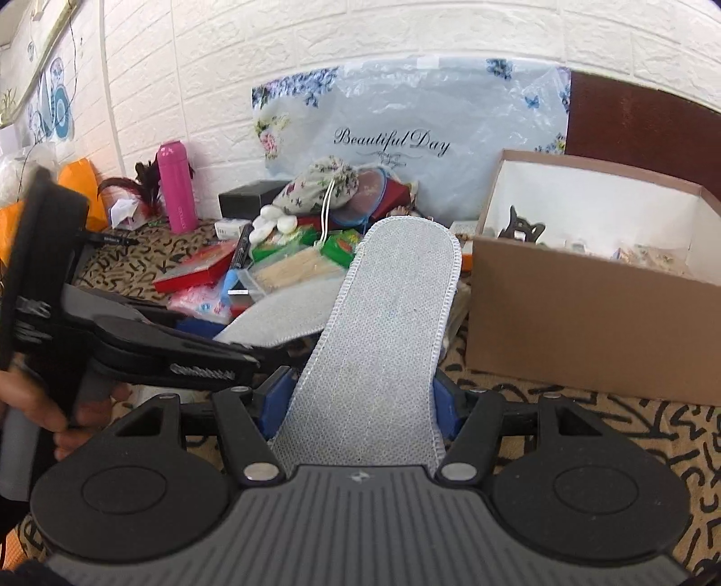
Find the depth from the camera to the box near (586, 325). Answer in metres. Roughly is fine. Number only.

0.18

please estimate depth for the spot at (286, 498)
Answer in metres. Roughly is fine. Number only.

0.05

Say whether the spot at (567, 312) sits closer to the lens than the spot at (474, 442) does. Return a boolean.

False

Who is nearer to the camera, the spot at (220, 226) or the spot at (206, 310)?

spot at (206, 310)

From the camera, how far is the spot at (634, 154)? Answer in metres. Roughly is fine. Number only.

0.29

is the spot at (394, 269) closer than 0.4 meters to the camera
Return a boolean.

True

